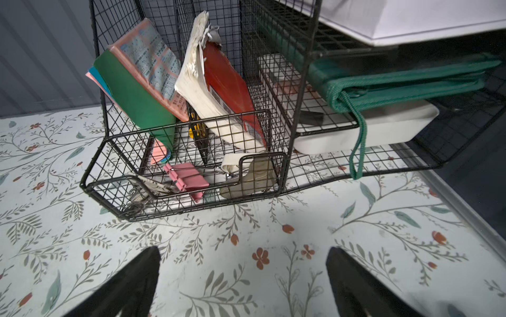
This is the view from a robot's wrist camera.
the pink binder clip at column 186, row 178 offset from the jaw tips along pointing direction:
4 inches.
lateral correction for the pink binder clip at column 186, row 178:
Left.
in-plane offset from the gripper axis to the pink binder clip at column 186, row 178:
Left 3 inches, then down 1 inch.
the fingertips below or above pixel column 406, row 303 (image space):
Above.
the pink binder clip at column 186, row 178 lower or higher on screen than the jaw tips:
Higher.
